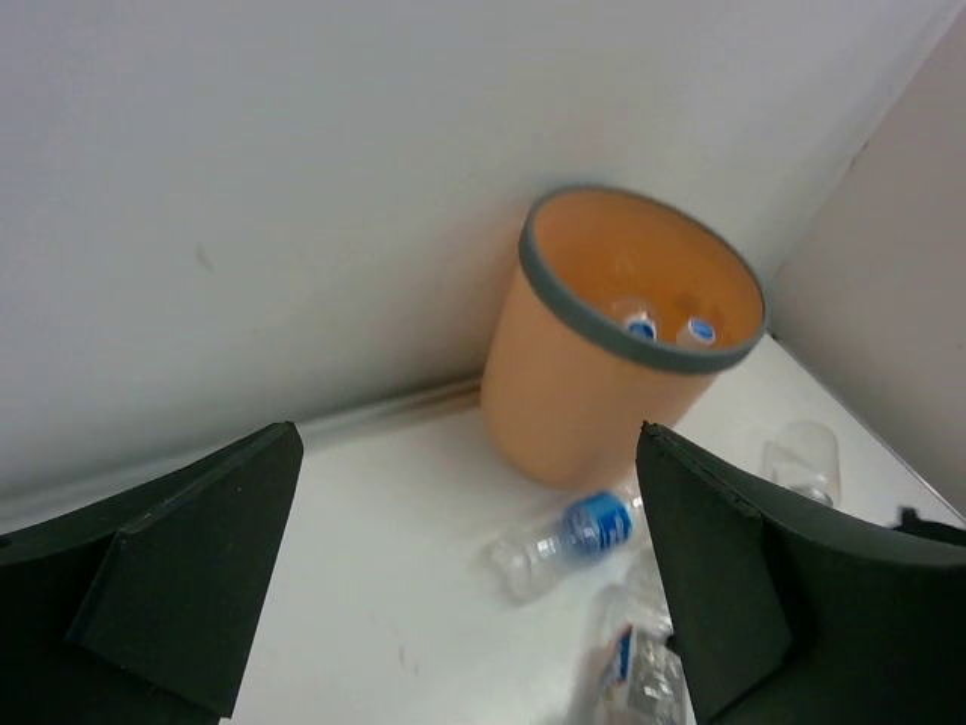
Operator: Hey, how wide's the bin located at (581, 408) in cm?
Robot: 21.4 centimeters, roughly.
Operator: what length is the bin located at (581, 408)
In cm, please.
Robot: About 31.6 centimeters, I think.
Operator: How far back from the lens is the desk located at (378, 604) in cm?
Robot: Around 51.7 centimeters.
